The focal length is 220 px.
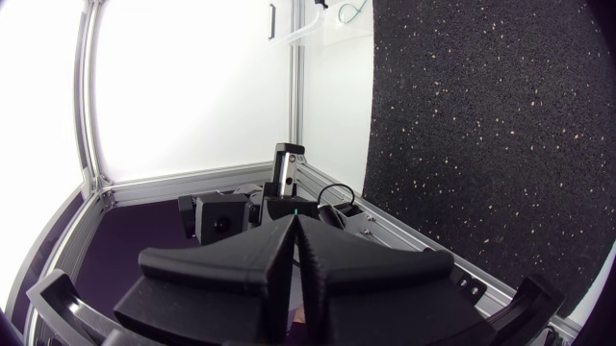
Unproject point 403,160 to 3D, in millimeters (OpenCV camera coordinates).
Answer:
(212, -4, 409)

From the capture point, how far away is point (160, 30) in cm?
50.3

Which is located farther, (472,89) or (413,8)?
(413,8)

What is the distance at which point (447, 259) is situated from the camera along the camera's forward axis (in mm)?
42

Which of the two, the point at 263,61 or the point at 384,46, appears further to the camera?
the point at 263,61

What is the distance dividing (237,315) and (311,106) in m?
0.726

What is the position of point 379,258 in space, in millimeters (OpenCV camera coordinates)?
(20, 24, 48)

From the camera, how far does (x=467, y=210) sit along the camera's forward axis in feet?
0.939

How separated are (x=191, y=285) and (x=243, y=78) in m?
0.738

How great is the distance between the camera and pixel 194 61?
0.594m

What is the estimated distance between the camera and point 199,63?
60.4cm

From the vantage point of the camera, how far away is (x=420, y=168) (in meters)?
0.376

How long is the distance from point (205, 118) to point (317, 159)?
15.70 inches

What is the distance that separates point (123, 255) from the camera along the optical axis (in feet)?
4.369

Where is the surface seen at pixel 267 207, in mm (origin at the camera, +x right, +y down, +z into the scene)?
(-25, 35, 166)

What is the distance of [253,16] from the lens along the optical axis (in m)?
0.632

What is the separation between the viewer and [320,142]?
70.5cm

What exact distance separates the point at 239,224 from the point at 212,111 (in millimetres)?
573

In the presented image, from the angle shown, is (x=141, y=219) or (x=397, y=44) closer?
(x=397, y=44)

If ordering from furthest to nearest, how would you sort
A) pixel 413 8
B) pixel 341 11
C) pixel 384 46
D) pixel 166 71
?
pixel 166 71 > pixel 341 11 > pixel 384 46 > pixel 413 8

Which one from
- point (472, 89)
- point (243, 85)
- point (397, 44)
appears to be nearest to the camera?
point (472, 89)

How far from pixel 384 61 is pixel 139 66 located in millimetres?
702

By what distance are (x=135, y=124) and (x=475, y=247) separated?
3.034 ft
